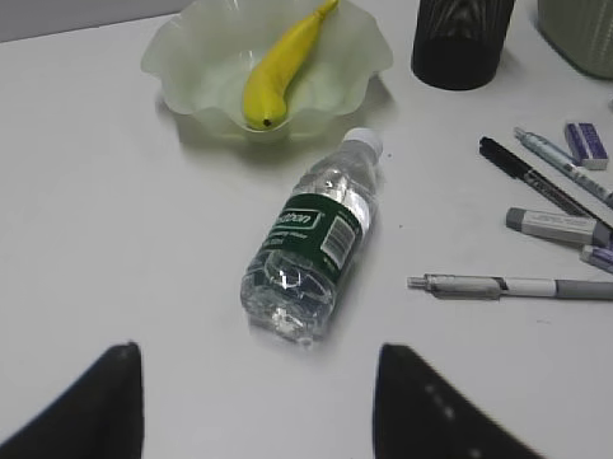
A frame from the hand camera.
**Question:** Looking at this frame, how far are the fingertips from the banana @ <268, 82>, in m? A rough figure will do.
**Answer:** Roughly 0.42 meters

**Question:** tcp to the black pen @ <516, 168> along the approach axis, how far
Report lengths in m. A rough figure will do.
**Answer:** Roughly 0.37 meters

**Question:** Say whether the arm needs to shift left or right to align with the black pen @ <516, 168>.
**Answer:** Right

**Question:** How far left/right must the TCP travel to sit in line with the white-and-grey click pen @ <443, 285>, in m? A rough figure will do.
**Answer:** Right 0.13 meters

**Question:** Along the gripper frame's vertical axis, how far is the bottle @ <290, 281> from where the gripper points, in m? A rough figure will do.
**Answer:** Down 0.09 meters

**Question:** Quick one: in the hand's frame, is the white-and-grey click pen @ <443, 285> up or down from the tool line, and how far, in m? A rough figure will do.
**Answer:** Down 0.11 meters

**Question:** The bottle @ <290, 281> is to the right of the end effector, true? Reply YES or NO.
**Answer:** YES

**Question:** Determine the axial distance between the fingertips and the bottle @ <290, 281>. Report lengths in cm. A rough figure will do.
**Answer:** Roughly 24 centimeters

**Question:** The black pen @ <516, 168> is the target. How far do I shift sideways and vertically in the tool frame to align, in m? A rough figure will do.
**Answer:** Right 0.21 meters, down 0.06 meters

